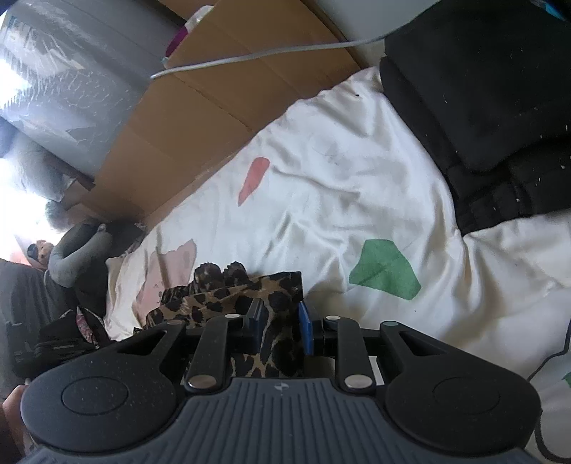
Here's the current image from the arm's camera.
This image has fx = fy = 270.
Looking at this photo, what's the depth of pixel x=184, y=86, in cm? 36.8 centimeters
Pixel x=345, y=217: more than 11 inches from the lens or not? No
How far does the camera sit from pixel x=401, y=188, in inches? 7.6 inches
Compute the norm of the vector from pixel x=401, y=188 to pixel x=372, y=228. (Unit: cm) 4.2 centimeters
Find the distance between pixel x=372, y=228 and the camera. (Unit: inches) 7.6 inches
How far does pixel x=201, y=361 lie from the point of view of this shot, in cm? 6.4 centimeters
